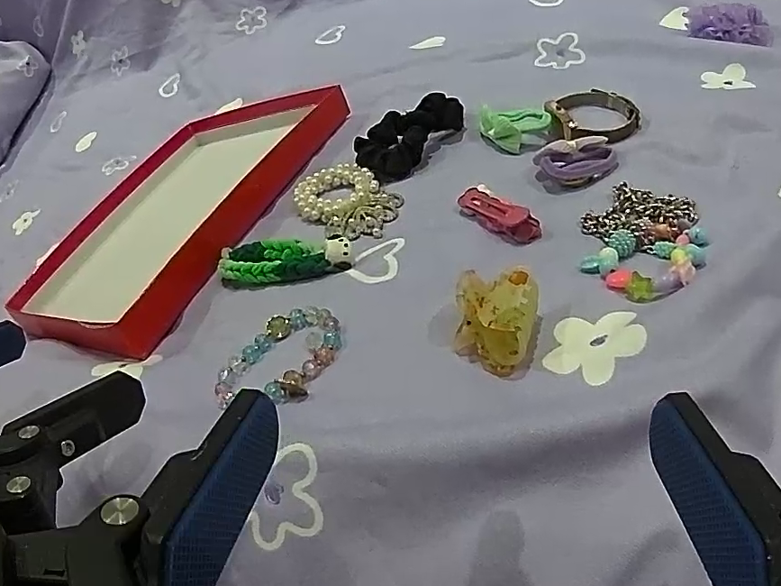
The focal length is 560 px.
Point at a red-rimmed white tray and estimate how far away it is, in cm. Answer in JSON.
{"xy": [125, 272], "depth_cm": 38.0}
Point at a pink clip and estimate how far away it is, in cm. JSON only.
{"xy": [505, 219], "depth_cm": 29.4}
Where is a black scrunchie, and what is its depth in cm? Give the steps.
Pixel: (391, 151)
Edge pixels: (368, 168), (454, 97)
Apparent size = sqrt((454 - 368)^2 + (168 - 97)^2) = 112 px
Physical size ≈ 7.8 cm
Distance from the camera = focal length * physical size / apparent size = 560 * 7.8 / 112 = 39.0 cm
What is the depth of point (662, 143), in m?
0.327
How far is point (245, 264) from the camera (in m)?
0.307
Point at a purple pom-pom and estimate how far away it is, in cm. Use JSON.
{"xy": [721, 20], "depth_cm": 39.6}
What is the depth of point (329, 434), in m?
0.198
